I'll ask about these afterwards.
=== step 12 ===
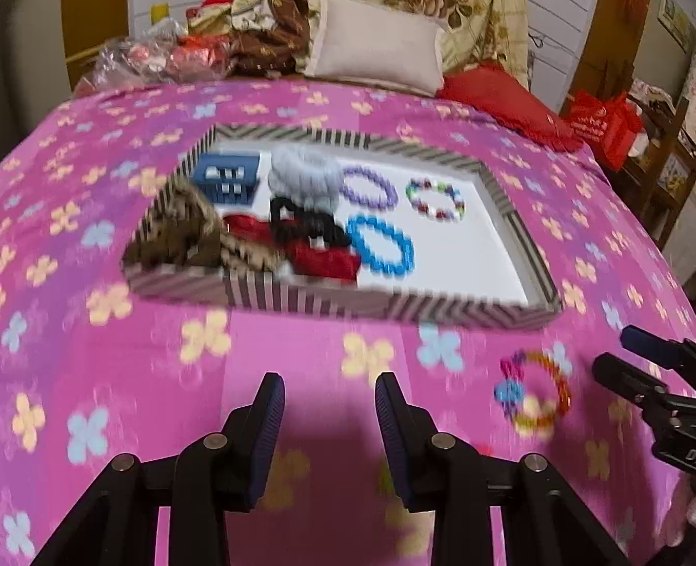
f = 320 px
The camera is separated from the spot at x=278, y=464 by 5.8 inches.
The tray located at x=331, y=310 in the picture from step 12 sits 8.1 inches from the camera.
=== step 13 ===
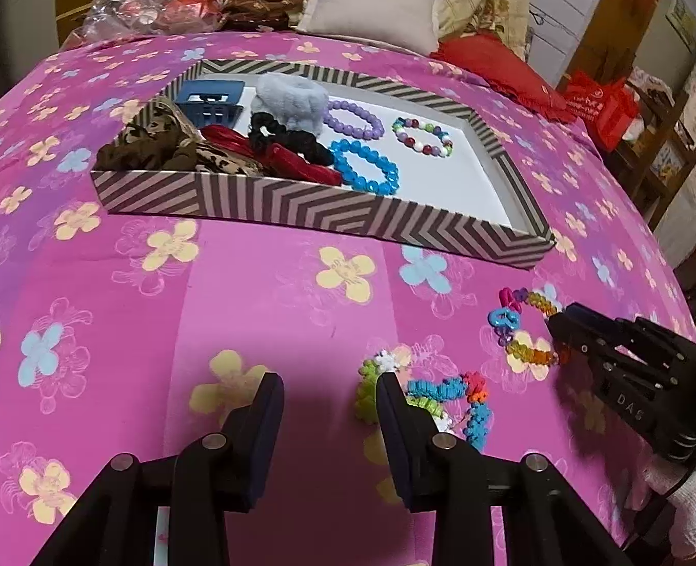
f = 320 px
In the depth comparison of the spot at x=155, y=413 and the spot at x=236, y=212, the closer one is the spot at x=155, y=413.
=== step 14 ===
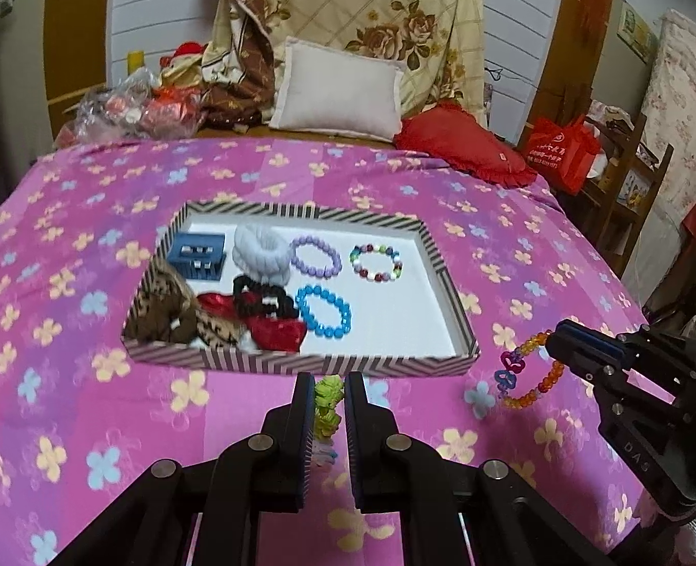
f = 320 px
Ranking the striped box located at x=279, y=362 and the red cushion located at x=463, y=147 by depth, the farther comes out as the red cushion.
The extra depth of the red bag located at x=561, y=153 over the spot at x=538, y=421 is 28.6 inches.
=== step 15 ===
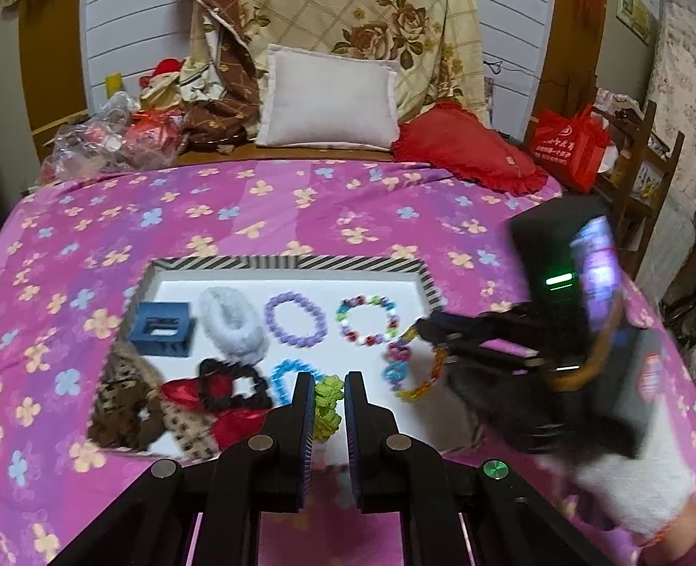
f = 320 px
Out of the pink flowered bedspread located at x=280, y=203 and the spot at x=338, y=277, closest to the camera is the spot at x=338, y=277.
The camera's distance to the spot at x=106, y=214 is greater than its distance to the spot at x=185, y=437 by 10.0 inches.
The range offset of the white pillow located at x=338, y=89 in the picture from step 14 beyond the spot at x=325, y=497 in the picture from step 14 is 25.7 inches.
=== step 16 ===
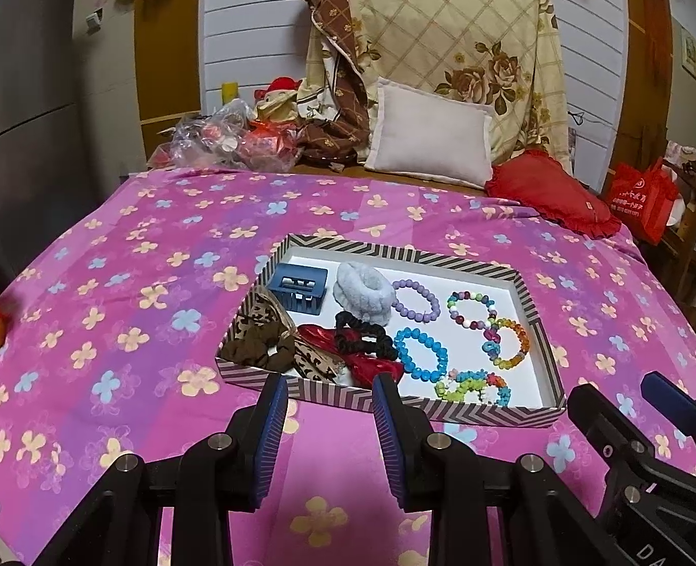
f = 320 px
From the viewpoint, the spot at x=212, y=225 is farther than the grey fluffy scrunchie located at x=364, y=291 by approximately 8.0 inches.
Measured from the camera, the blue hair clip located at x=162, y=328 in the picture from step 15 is 11.1 inches away.
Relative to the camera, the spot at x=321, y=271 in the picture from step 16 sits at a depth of 14.5 inches.
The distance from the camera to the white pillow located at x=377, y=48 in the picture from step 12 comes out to 28.4 inches.
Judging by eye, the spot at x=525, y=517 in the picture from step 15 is 1.8 inches from the camera.
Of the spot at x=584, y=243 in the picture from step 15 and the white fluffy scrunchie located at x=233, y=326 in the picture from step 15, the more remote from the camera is the white fluffy scrunchie located at x=233, y=326 in the picture from step 15.
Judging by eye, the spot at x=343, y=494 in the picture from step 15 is 8.2 inches from the camera.
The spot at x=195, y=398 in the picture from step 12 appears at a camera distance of 6.4 inches.
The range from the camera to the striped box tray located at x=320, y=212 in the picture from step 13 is 7.2 inches.
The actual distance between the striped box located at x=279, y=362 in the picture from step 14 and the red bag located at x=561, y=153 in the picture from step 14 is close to 52.7 inches.
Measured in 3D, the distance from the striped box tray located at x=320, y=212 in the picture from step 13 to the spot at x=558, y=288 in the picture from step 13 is 8.2 inches.
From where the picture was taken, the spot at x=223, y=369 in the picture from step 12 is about 7.0 inches away.
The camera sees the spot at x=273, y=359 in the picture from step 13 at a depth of 5.8 inches.
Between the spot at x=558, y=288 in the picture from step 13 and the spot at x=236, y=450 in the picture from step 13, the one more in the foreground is the spot at x=236, y=450 in the picture from step 13.
